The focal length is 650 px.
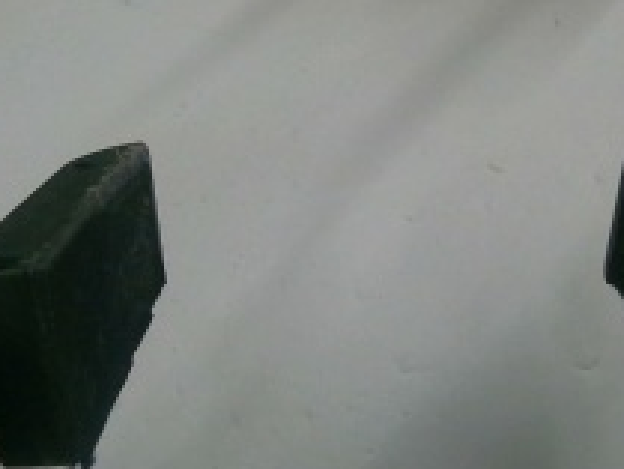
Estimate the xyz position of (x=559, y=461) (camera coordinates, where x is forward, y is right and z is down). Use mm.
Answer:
(117, 46, 42)

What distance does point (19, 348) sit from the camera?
7.5cm

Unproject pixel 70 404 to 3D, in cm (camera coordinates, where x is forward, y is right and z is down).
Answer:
(7.9, -2.9, 2.0)

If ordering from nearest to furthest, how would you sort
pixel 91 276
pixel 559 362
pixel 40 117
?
pixel 91 276 < pixel 559 362 < pixel 40 117

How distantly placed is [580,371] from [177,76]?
168 mm

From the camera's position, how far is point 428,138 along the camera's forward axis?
17.5 cm

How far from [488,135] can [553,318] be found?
0.056 metres

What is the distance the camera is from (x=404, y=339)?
142 millimetres

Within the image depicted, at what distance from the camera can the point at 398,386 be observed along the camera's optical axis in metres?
0.136

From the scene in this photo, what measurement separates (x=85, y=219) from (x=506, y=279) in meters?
0.093

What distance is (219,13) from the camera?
24.8 cm

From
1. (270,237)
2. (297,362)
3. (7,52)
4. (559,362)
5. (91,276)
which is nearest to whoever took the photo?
(91,276)

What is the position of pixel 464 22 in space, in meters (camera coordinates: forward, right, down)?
(0.198, 0.048, -0.066)

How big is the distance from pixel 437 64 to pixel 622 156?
0.064m

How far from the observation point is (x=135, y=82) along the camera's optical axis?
23.8 centimetres

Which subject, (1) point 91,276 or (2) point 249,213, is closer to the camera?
(1) point 91,276

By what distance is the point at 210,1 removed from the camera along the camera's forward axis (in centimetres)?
25.5

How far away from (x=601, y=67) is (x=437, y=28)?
54 millimetres

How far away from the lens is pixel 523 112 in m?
0.169

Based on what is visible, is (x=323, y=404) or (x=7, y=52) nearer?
(x=323, y=404)

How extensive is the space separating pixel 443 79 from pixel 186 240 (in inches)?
3.41

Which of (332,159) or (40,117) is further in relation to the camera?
(40,117)

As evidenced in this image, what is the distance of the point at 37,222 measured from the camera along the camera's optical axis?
0.083 meters
